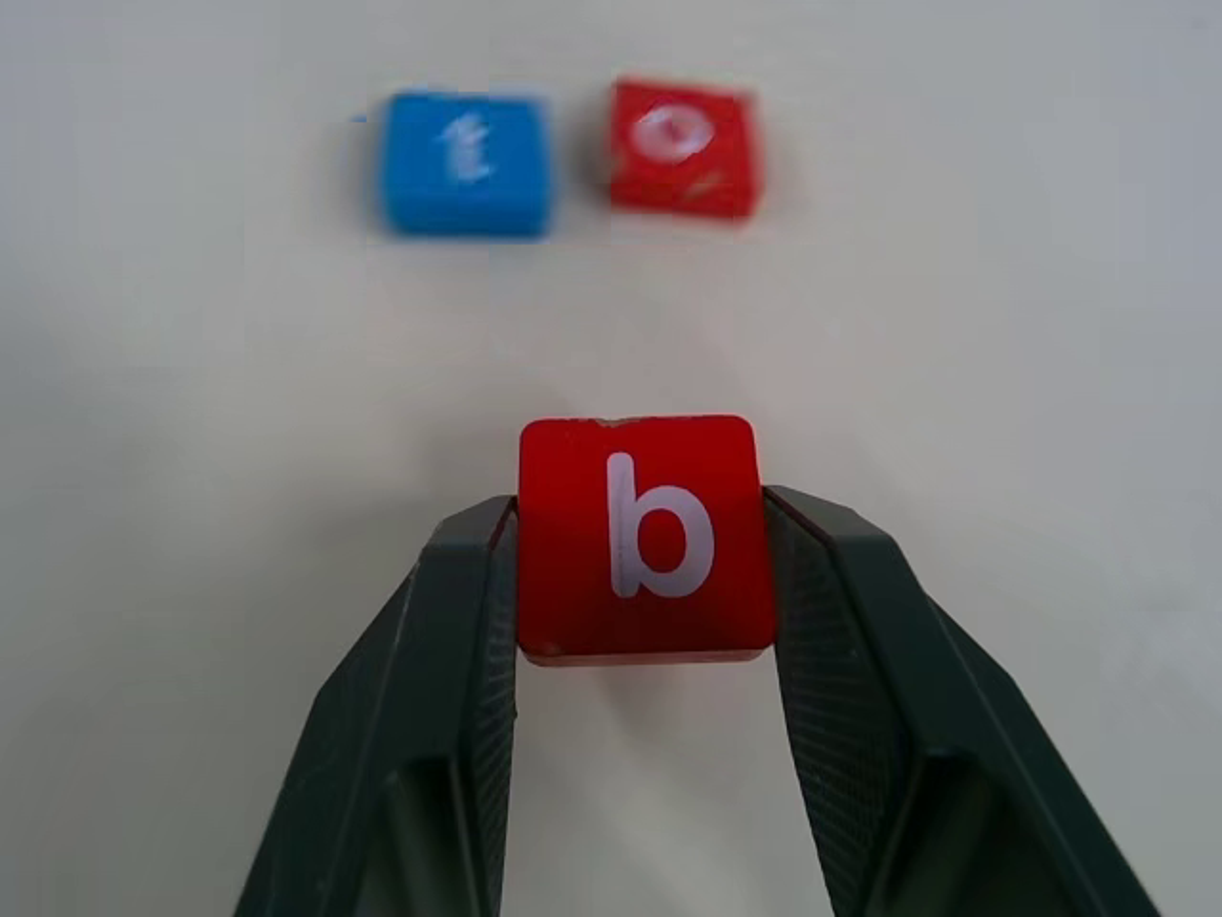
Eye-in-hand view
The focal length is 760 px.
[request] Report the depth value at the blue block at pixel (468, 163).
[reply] Approximately 15.2 cm.
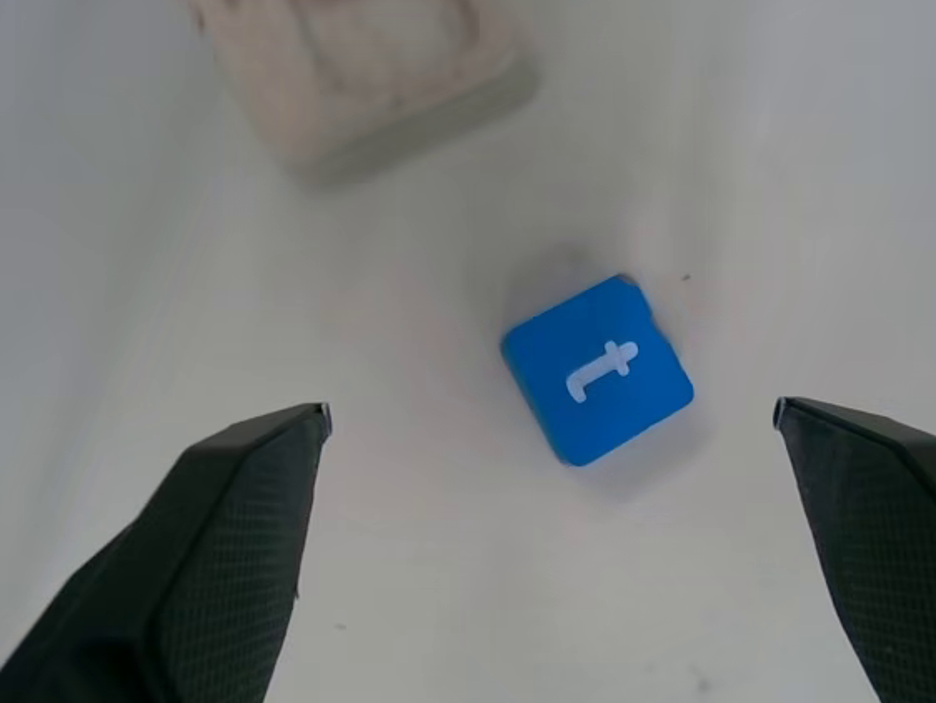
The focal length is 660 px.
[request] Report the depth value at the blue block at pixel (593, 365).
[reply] Approximately 14.5 cm.
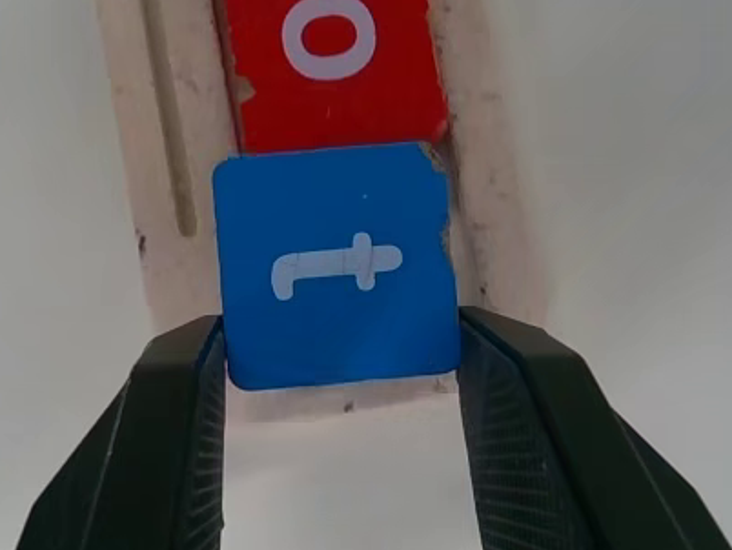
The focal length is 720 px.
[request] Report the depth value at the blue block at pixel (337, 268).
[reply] Approximately 9.4 cm.
